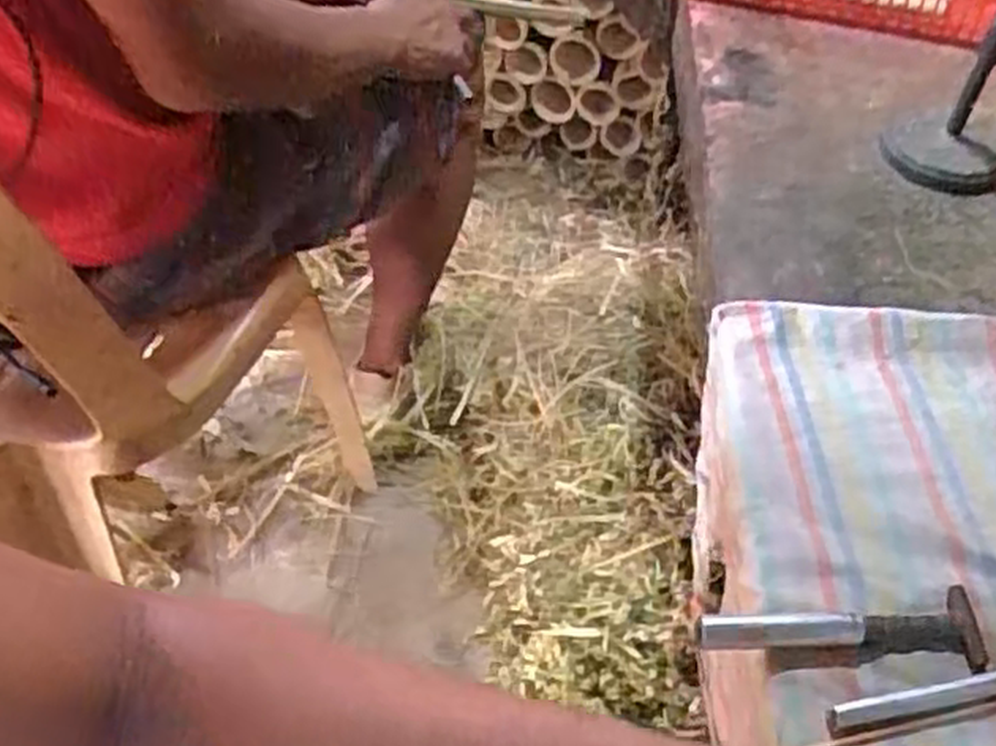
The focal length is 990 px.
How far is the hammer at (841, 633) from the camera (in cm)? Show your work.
Edge pixels: (695, 624), (981, 633)
Physical span across the view ≈ 15.5 cm
Span in the image = √((981 - 695)² + (633 - 624)²) = 286 px
Distance = focal length · physical span / span in the image = 990 · 15.5 / 286 = 53.7 cm
